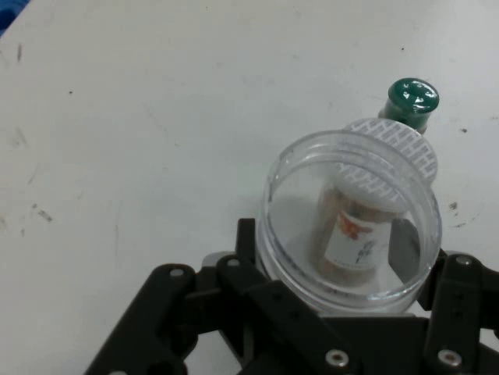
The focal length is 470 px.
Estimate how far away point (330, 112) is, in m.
0.472
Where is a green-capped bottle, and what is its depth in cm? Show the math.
Pixel: (412, 95)
Opposite edges: (388, 93), (432, 111)
Apparent span = √((432 − 388)² + (111 − 93)²) = 48 px
Physical span ≈ 3.3 cm
Depth = focal length × physical span / apparent span = 470 × 3.3 / 48 = 32.3 cm
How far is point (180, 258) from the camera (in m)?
0.368
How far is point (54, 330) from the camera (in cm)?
33.2
